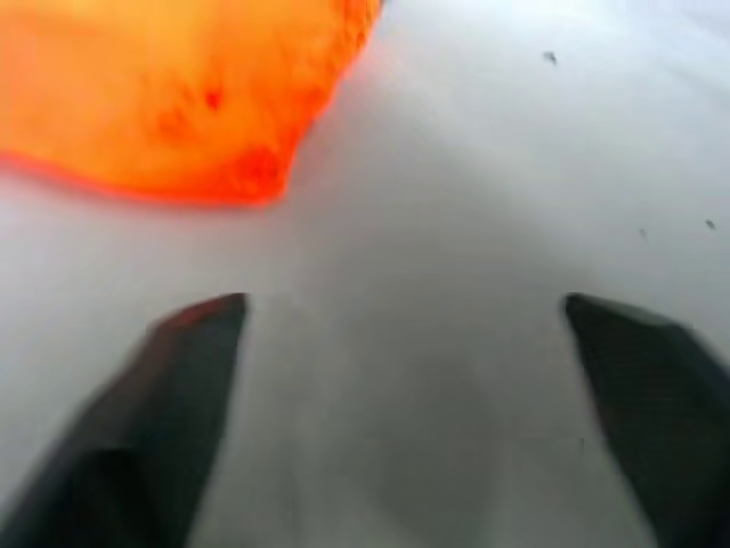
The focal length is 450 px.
Give an estimate of the distance between the surface at (364, 387) and the surface at (339, 464).
0.6 in
Between the surface at (216, 175) and the surface at (404, 485), what's closest to the camera?
the surface at (404, 485)
Compute the depth of the surface at (339, 464) in camera coordinates.
3.5 in
